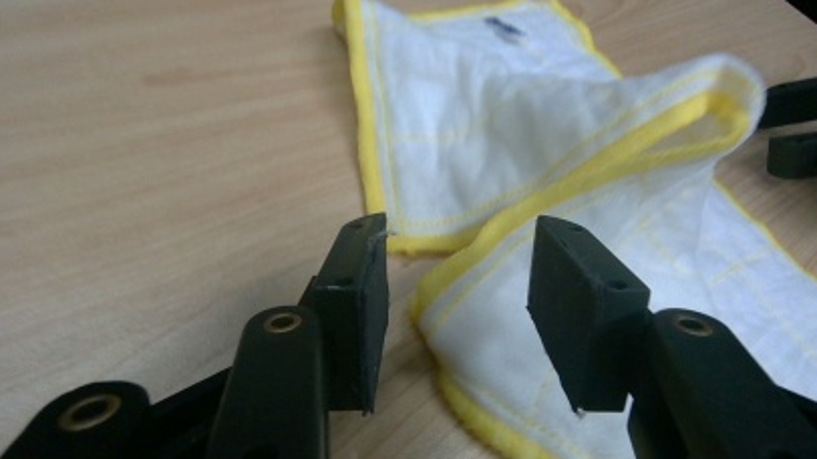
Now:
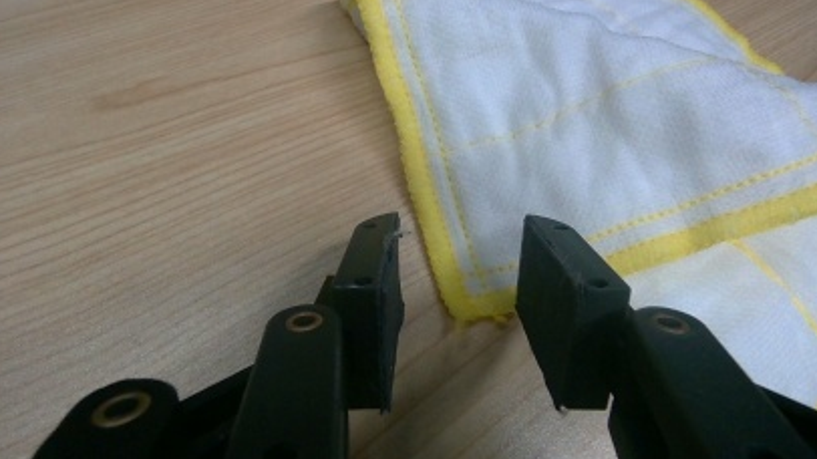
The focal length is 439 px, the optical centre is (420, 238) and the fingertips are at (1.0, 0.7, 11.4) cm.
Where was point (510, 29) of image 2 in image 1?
[448, 64]
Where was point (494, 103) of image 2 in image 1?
[429, 114]
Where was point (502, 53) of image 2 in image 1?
[440, 80]
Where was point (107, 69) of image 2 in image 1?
[153, 54]
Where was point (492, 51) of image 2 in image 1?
[434, 78]
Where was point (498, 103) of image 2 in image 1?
[432, 114]
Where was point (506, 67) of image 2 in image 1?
[441, 91]
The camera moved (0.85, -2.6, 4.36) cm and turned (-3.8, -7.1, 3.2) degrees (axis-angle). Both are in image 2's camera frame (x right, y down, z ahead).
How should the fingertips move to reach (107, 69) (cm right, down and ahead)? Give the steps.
Match in image 1: (153, 54)
Lens distortion: small
With the camera's turn undone = (153, 54) rotated by (3.8, 7.1, -3.2) degrees = (206, 46)
Disparity in x = 206 - 107 = 99 px
Pixels from centre = 206 - 420 = -214 px
Depth = (focal length * move right - pixels from centre * move ahead) / disparity = (439 * 0.85 - (-214) * 4.36) / 99 = (373.15 - (-933.04)) / 99 = 1306.19 / 99 = 13.2 cm
Right of the camera = (x - centre x) * depth / focal length = (107 - 420) * 13.2 / 439 = -9.4 cm
Down from the camera = (y - centre y) * depth / focal length = (69 - 238) * 13.2 / 439 = -5.1 cm
Offset = (right, down, depth) - fingertips = (-9.4, -5.1, 13.2) - (1.0, 0.7, 11.4) = (-10.4, -5.8, 1.8) cm
Between the fingers? no
